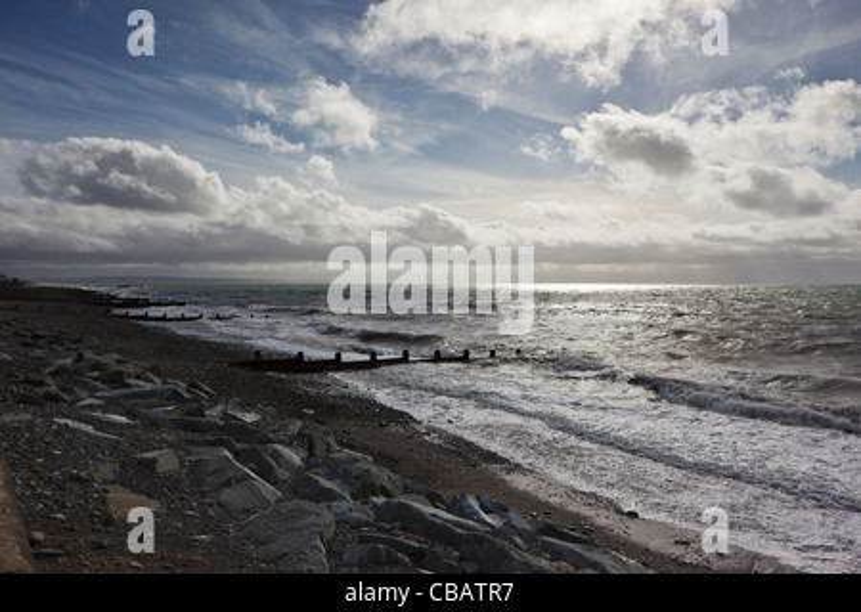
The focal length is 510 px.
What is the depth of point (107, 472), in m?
5.938
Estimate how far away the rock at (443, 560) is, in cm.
486.5
